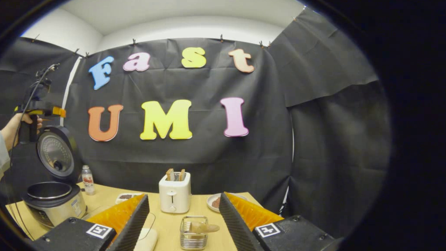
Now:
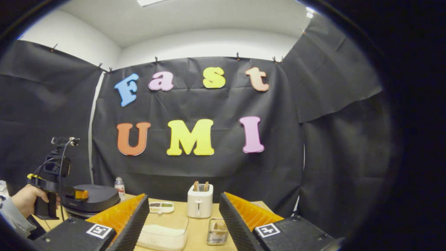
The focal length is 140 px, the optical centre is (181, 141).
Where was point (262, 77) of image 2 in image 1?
[246, 59]
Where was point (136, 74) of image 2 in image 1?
[112, 57]
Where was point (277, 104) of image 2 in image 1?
[263, 87]
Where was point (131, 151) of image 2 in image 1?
[102, 137]
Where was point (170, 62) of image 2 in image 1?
[148, 44]
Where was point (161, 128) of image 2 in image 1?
[134, 110]
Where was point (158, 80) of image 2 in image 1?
[133, 61]
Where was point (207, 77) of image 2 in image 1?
[186, 57]
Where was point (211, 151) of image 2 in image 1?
[189, 135]
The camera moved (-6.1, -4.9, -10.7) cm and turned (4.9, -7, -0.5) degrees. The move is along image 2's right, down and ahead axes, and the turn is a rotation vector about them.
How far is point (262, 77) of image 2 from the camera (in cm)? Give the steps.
Match in image 1: (246, 59)
Lens distortion: too large to triangulate
Estimated depth: about 103.2 cm
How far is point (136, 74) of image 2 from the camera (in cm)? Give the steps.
Match in image 1: (112, 57)
Lens distortion: too large to triangulate
Estimated depth: about 118.2 cm
